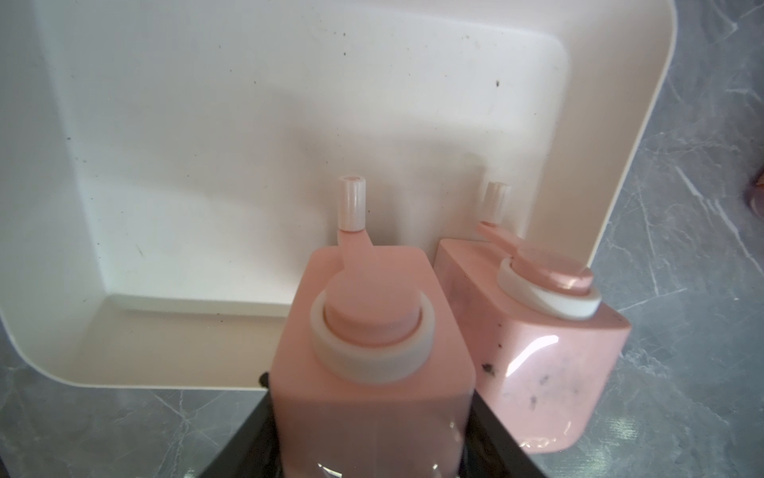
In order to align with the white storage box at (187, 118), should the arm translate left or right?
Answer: left
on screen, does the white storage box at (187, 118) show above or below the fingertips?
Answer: above
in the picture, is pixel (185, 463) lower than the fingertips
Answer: yes
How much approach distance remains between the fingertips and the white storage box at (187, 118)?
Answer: about 3.2 in
